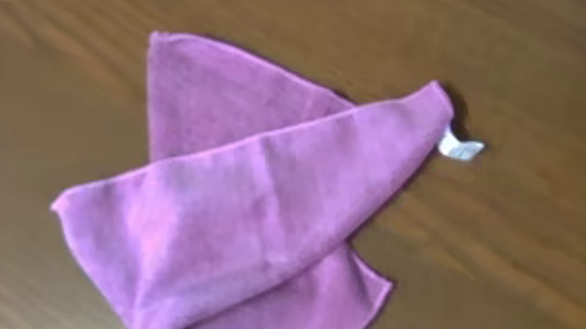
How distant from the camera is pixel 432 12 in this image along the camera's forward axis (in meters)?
0.483

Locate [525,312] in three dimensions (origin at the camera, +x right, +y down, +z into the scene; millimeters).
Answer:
(155, 99, 398)

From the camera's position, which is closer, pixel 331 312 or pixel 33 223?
pixel 331 312

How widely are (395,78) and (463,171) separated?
8.7 cm

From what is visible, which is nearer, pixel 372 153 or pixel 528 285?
pixel 528 285

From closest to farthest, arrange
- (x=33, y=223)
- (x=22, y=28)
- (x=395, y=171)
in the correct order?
(x=395, y=171), (x=33, y=223), (x=22, y=28)

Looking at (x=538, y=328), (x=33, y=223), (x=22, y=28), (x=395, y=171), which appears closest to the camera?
(x=538, y=328)

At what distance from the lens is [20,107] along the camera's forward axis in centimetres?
50.0

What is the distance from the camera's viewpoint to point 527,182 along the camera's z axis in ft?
1.403

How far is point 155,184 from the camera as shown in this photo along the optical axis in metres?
0.456

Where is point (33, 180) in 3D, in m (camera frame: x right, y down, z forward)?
(-0.183, 0.013, 0.479)

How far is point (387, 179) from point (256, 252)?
103 millimetres

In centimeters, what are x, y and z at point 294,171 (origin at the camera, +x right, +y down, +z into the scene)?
(0.3, 0.5, 44.5)

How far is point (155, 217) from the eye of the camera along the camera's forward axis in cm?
44.7

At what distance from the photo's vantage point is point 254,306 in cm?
42.3

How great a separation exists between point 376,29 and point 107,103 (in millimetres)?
207

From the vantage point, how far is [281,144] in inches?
17.86

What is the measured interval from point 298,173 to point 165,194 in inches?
3.68

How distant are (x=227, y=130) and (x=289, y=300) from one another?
133mm

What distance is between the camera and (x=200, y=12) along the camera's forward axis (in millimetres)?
508

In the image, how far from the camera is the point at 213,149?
460 mm

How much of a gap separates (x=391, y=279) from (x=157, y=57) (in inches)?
9.52

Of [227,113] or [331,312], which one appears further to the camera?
[227,113]
